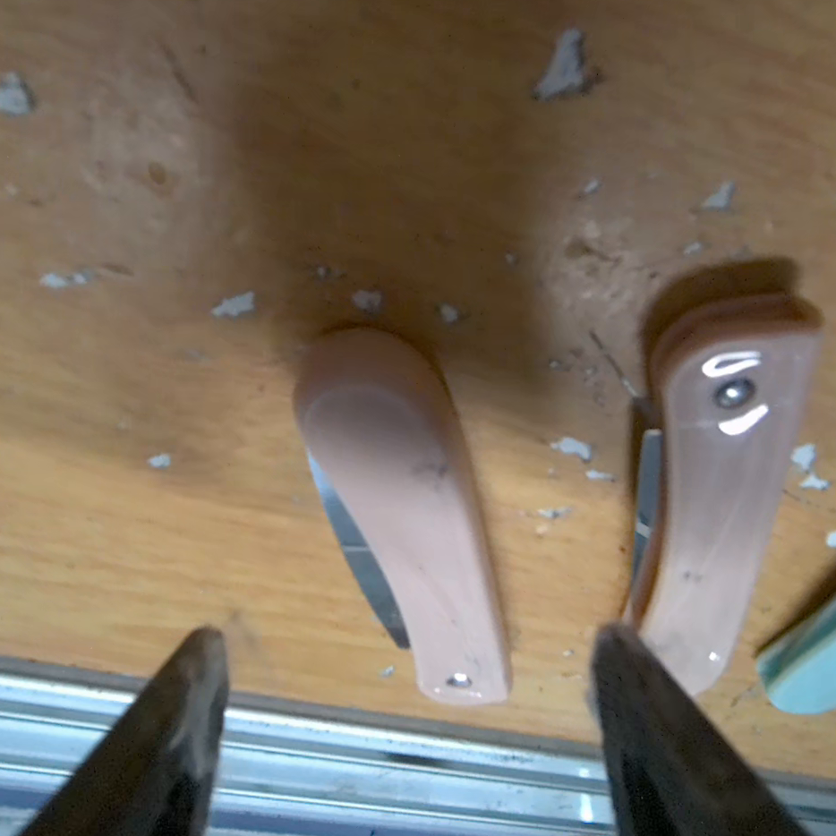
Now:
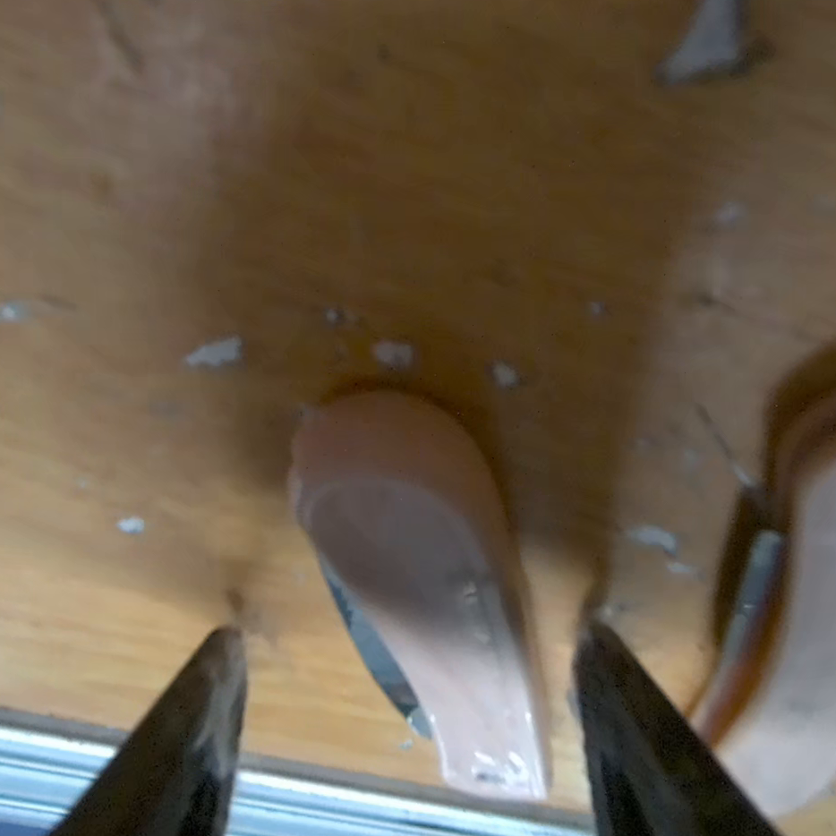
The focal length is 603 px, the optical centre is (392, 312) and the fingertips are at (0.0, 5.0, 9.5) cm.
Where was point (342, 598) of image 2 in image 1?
[332, 506]
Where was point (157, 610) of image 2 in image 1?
[176, 544]
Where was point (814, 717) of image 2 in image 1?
[704, 585]
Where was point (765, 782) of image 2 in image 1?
[681, 662]
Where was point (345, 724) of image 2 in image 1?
[334, 653]
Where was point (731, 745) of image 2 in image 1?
[650, 621]
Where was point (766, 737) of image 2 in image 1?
[673, 609]
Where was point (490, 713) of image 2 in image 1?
[456, 610]
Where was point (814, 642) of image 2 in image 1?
[693, 516]
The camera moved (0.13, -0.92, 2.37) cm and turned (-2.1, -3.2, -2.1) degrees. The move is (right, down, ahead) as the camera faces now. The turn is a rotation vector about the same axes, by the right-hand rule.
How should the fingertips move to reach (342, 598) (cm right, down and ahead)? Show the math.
In image 1: (332, 506)
Lens distortion: small
Without the rotation = (332, 506) rotated by (2.1, 3.2, 2.1) degrees = (360, 479)
Disparity in y = 479 - 598 = -119 px
Pixels from centre = 479 - 312 = 167 px
Depth = (focal length · move down - pixels from centre · move ahead) / disparity = (603 · (-0.92) - 167 · 2.37) / (-119) = (-554.76 - 395.79) / (-119) = -950.55 / (-119) = 8.0 cm
Right of the camera ≈ -0.7 cm
Down from the camera ≈ 3.6 cm
Offset = (right, down, depth) - fingertips = (-0.7, 3.6, 8.0) - (0.0, 5.0, 9.5) = (-0.7, -1.4, -1.5) cm
Between the fingers? no
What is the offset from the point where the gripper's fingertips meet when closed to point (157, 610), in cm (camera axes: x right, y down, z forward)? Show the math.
In image 1: (176, 544)
Lens distortion: small
Without the rotation = (176, 544) rotated by (2.1, 3.2, 2.1) degrees = (208, 508)
Disparity in y = 508 - 610 = -102 px
Pixels from centre = 508 - 312 = 196 px
Depth = (focal length · move down - pixels from centre · move ahead) / disparity = (603 · (-0.92) - 196 · 2.37) / (-102) = (-554.76 - 464.52) / (-102) = -1019.28 / (-102) = 10.0 cm
Right of the camera ≈ -3.9 cm
Down from the camera ≈ 4.6 cm
Offset = (right, down, depth) - fingertips = (-3.9, 4.6, 10.0) - (0.0, 5.0, 9.5) = (-3.9, -0.4, 0.5) cm
Between the fingers? maybe
